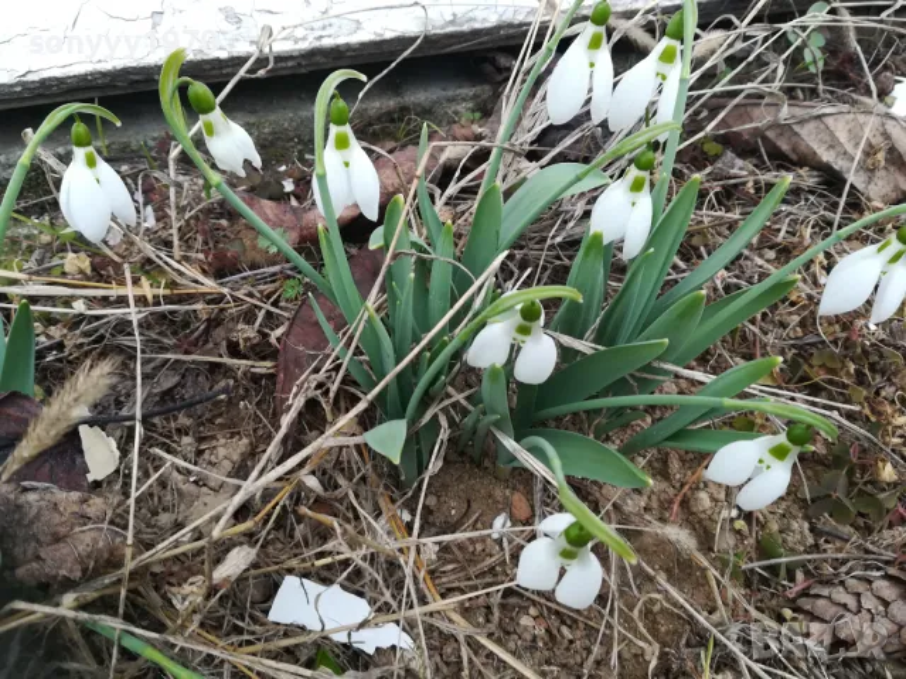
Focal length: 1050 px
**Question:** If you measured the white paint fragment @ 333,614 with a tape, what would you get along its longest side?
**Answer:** 0.046 metres

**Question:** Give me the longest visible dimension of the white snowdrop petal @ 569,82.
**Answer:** 0.028 metres

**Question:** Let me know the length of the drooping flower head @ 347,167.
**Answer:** 0.038 metres

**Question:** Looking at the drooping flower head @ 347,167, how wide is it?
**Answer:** 0.018 metres

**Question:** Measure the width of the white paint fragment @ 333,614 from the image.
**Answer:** 0.015 metres

